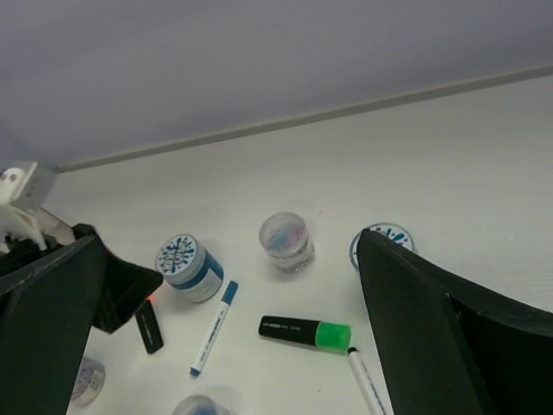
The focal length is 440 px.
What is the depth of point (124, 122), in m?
0.875
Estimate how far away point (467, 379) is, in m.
0.076
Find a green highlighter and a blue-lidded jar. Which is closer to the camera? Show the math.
Green highlighter: pixel (329, 336), depth ≈ 45.5 cm
Blue-lidded jar: pixel (190, 269), depth ≈ 53.6 cm
Comparison: 45.5 < 53.6
Answer: green highlighter
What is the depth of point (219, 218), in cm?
66.5
